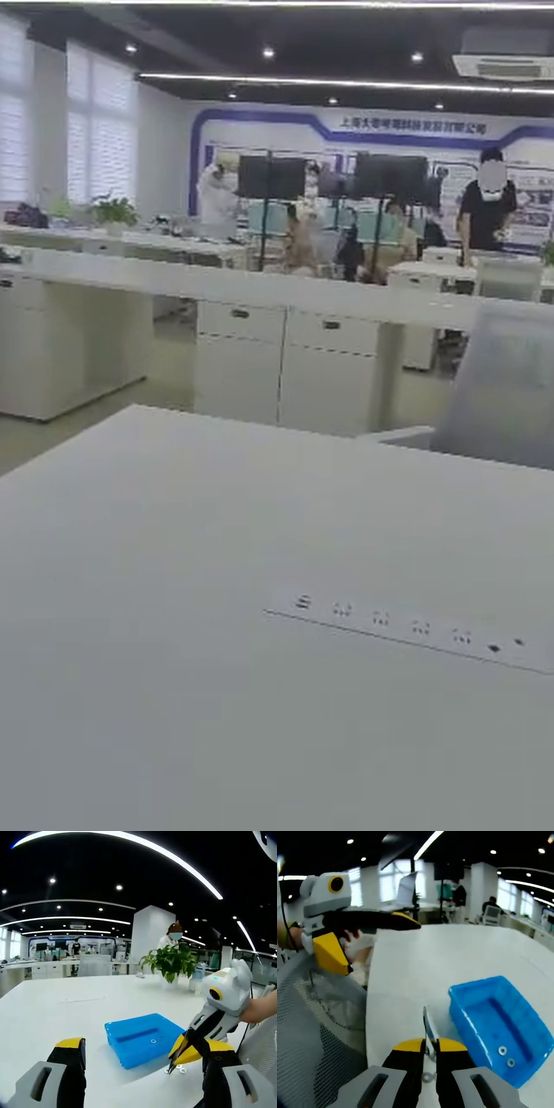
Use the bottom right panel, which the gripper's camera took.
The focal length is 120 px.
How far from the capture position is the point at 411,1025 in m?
0.18

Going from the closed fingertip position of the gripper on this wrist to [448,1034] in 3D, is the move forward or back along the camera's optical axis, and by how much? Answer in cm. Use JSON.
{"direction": "forward", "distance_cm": 4.6}

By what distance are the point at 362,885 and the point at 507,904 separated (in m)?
5.62

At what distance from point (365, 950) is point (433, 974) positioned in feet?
2.33

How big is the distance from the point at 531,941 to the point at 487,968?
0.73 meters

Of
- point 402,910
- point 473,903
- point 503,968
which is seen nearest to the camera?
point 503,968

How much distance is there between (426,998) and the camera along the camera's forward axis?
0.23m

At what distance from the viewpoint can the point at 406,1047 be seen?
7.9 centimetres

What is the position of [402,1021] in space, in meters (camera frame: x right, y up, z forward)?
(-0.023, -0.085, 0.190)

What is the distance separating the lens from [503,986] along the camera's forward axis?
0.595ft

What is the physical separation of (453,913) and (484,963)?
2131mm

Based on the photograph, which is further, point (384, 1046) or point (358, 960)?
point (358, 960)

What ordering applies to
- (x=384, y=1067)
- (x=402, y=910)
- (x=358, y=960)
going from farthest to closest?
(x=358, y=960)
(x=402, y=910)
(x=384, y=1067)

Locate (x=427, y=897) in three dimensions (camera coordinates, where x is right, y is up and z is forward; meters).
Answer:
(0.334, 2.458, 3.643)

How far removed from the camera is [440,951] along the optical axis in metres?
0.40

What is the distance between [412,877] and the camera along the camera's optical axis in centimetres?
61.0

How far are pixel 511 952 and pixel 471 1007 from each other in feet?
1.28

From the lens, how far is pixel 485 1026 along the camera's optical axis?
0.16 metres

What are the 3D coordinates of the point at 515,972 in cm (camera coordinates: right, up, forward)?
(30.3, -0.1, 28.5)

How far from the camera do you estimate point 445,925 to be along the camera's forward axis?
703mm

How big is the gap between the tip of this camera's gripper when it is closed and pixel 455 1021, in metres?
0.07

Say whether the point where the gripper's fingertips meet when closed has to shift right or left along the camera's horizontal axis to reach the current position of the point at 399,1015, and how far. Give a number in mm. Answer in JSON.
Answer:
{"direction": "left", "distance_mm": 46}

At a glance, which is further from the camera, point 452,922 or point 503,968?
point 452,922

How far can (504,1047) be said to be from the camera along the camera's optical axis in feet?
0.40

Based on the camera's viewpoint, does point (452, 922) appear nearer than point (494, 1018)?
No

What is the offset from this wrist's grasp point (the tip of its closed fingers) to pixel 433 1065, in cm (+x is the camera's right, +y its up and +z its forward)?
(0.2, -5.6, 0.7)

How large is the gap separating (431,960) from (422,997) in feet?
0.48
